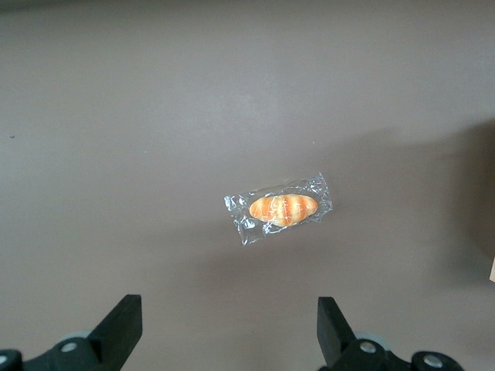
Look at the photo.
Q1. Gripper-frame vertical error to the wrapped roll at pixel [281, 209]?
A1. The up/down offset of the wrapped roll at pixel [281, 209] from the tool axis, in the end effector's frame, is 59 mm down.

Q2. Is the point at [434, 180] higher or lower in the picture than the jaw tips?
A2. The point at [434, 180] is higher in the picture.

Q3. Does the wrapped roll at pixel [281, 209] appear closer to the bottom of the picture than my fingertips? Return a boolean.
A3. False.

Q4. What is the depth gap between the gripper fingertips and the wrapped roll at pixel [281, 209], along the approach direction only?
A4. The wrapped roll at pixel [281, 209] is 425 mm ahead.

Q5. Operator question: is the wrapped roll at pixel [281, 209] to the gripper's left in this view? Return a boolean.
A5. False

